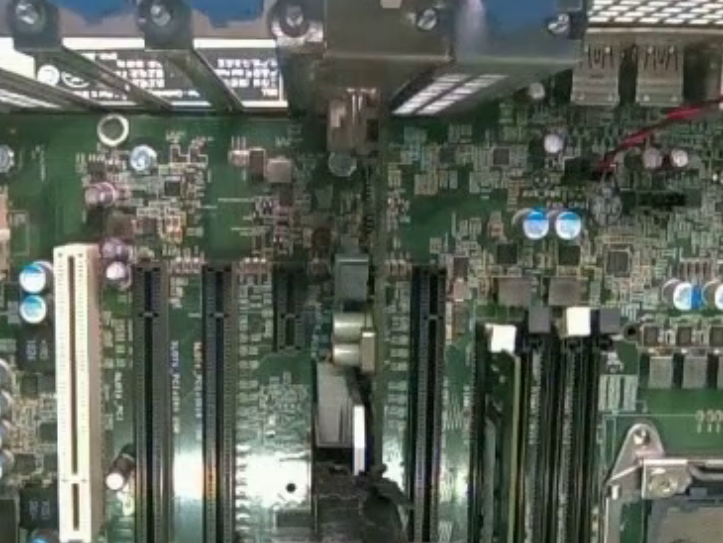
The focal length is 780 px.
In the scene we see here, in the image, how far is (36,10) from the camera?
114 millimetres

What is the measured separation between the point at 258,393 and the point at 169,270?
45mm

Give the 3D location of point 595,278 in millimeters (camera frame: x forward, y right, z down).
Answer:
(238, 70, 2)

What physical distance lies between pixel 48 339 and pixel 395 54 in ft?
0.50

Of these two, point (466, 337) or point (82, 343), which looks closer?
point (82, 343)

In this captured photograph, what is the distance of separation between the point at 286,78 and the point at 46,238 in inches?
4.15

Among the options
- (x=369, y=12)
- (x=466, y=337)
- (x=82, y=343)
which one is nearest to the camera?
(x=369, y=12)

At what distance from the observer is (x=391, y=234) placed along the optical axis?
23.3 centimetres

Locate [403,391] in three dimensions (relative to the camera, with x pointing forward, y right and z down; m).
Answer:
(0.236, 0.012, 0.036)

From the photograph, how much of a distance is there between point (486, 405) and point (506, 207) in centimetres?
6.0

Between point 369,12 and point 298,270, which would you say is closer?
point 369,12

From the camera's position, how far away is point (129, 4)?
0.11 meters

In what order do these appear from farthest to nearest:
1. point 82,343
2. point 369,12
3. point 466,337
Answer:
point 466,337 > point 82,343 > point 369,12

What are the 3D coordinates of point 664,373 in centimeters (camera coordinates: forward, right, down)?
(23.7, 9.0, 3.0)

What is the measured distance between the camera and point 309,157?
8.99 inches

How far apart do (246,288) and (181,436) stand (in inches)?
1.94

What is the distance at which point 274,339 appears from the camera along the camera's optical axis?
0.23m

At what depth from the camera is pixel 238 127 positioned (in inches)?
8.89

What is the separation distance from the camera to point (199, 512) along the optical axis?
236mm

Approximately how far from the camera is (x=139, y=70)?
0.15 metres

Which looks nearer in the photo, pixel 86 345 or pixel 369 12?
pixel 369 12

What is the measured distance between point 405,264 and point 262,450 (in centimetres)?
7.1

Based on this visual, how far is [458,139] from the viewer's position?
0.23 m
